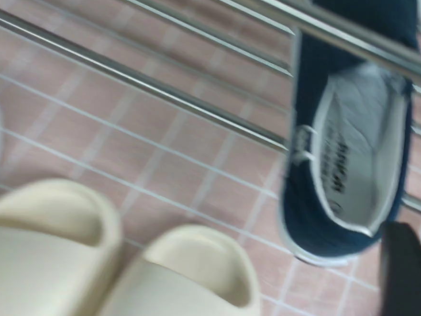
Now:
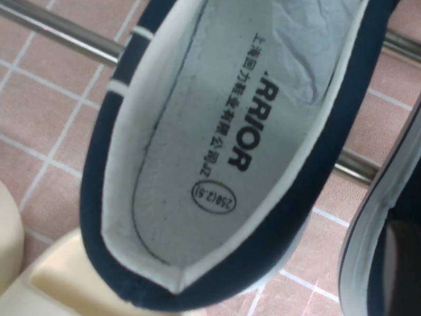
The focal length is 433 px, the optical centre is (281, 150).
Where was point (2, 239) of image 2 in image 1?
[116, 240]
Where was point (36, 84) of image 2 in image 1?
[125, 134]
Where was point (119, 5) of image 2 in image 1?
[183, 81]
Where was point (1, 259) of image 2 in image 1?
[115, 255]
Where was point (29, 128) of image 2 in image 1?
[122, 165]
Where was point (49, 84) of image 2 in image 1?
[135, 134]
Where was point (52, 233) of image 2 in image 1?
[142, 240]
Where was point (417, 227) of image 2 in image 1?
on the gripper
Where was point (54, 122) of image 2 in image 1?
[140, 160]
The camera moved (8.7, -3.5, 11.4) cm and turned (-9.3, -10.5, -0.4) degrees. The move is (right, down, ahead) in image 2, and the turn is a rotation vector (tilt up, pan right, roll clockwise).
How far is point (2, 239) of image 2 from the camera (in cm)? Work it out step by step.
Same point in image 1: (116, 240)
Lens distortion: small
Without the rotation = (116, 240) rotated by (9.3, 10.5, 0.4) degrees = (204, 165)
Shift in x = 204 - 2 = 202 px
Pixels from centre = 204 - 281 = -77 px
Depth = (focal length × move right - pixels from centre × move ahead) / shift = (433 × 8.7 - (-77) × 11.4) / 202 = (3767.1 - (-877.8)) / 202 = 4644.9 / 202 = 23.0 cm
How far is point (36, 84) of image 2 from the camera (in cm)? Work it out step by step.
Same point in image 1: (125, 134)
Lens distortion: small
Without the rotation = (125, 134) rotated by (9.3, 10.5, 0.4) degrees = (208, 64)
Shift in x = 208 - 36 = 172 px
Pixels from centre = 208 - 281 = -73 px
Depth = (focal length × move right - pixels from centre × move ahead) / shift = (433 × 8.7 - (-73) × 11.4) / 172 = (3767.1 - (-832.2)) / 172 = 4599.3 / 172 = 26.7 cm
